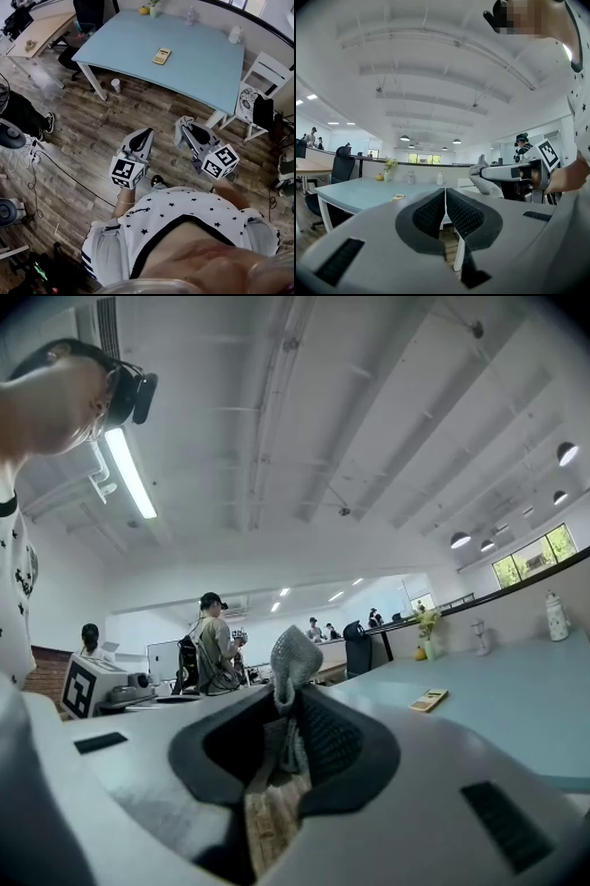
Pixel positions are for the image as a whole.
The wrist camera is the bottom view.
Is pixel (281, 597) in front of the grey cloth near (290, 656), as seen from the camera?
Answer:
No.
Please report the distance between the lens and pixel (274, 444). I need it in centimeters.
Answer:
179.1 centimeters.
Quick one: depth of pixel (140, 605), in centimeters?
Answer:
229.4 centimeters.
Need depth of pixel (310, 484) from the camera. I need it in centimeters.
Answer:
284.7 centimeters.
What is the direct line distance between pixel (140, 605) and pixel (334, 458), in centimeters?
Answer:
397.0 centimeters.
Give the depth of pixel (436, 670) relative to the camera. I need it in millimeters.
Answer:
689 millimeters.
